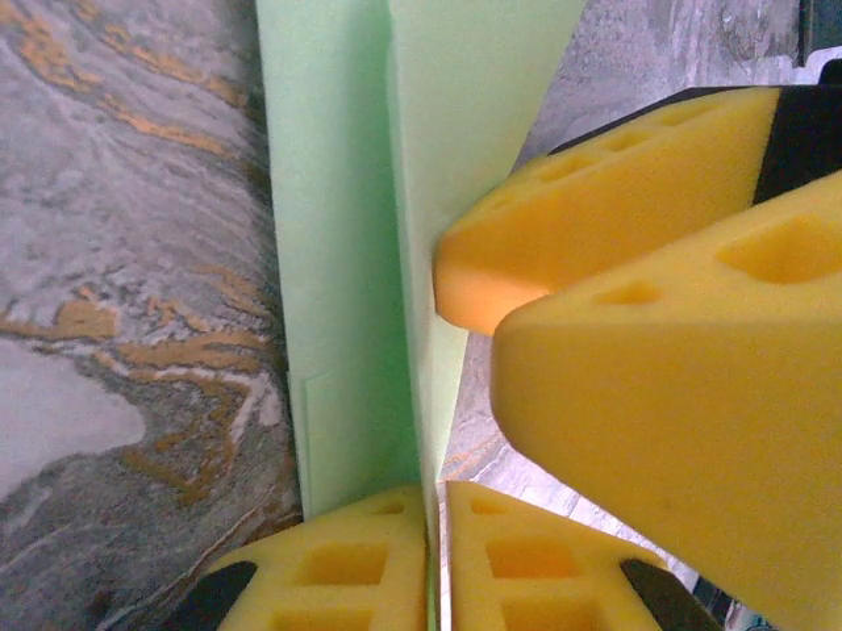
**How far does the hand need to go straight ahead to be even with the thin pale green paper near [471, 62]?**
Approximately 3.0 cm.

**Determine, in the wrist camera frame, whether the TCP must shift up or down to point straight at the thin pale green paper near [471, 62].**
I'd say up.

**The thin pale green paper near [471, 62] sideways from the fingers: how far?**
That's 0.6 cm to the right.

